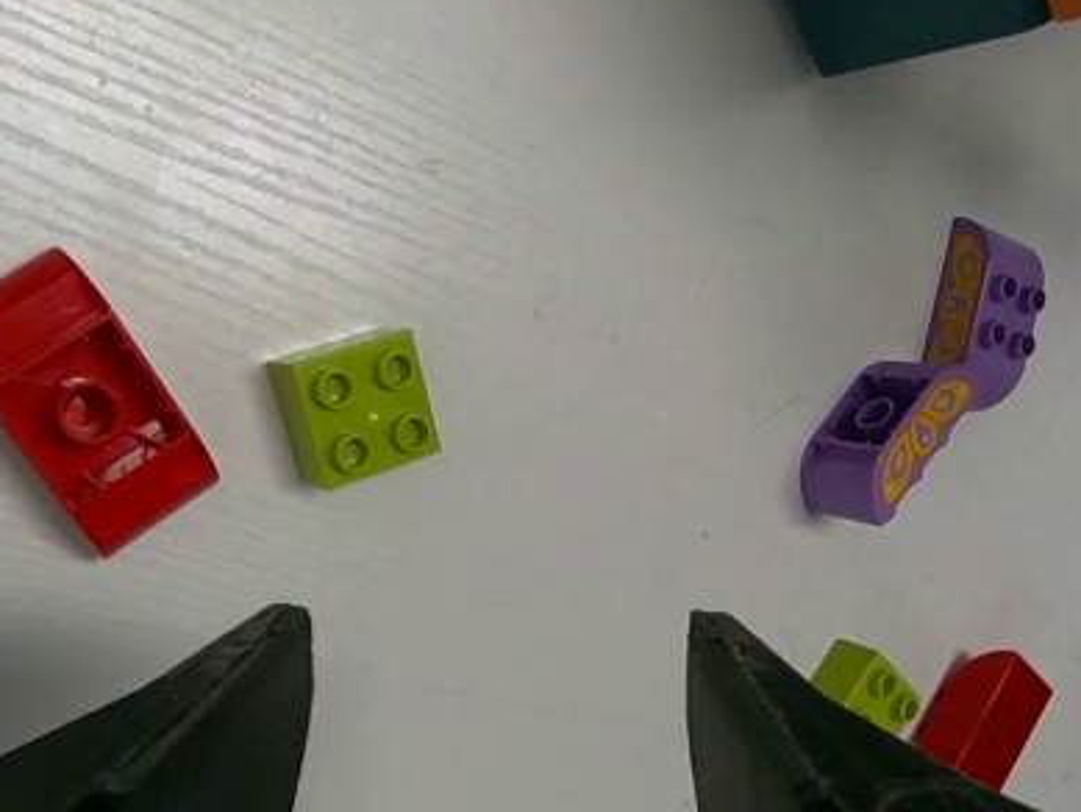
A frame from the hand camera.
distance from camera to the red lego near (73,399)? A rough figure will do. 9 in
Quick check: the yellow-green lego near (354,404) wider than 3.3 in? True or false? False
